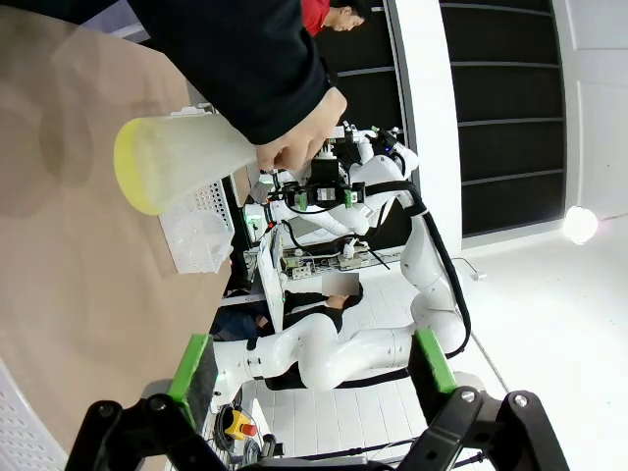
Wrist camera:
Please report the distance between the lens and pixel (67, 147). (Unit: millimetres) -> Estimated at 323 millimetres.
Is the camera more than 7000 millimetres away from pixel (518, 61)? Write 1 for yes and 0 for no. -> 0
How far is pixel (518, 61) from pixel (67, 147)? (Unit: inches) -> ~200.7 inches
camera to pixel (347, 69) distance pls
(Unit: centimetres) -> Around 417.0 centimetres.
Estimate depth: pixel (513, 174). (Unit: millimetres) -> Roughly 4429 millimetres from the viewpoint.
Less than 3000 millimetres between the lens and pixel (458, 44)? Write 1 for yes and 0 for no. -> 0
